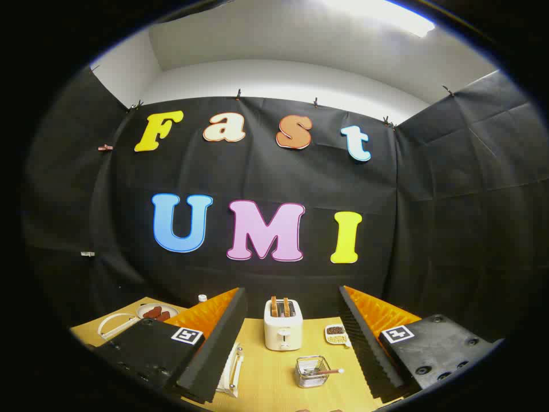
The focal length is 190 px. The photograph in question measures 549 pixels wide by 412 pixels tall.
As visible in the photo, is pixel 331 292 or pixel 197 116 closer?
pixel 331 292

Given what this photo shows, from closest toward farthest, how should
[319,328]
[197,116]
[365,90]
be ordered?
[319,328] < [197,116] < [365,90]

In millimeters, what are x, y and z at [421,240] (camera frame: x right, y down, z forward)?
(783, 204, 762)

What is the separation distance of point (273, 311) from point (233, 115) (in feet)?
3.588

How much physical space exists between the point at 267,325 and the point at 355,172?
0.932 m

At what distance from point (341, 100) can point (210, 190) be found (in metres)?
1.144

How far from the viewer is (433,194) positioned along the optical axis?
2.415ft

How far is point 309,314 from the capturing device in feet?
2.575

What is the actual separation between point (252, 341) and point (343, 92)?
1.810 meters

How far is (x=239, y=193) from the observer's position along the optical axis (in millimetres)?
863

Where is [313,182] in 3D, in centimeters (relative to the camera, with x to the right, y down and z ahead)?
(19.0, -13.7, 91.1)

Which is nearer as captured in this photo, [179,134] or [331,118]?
[179,134]

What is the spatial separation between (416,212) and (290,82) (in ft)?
4.383

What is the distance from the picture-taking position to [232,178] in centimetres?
87.1

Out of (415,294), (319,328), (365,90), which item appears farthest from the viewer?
(365,90)

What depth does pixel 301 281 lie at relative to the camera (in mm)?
816

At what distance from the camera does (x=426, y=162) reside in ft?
2.624

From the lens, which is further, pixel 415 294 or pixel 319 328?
pixel 415 294

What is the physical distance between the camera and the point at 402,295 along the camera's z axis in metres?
0.758

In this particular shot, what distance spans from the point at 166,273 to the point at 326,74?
1983 mm

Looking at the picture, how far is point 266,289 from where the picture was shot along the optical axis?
2.600 ft

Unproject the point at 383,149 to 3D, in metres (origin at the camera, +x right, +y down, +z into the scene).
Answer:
(0.691, -0.436, 1.015)

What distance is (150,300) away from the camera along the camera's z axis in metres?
0.713
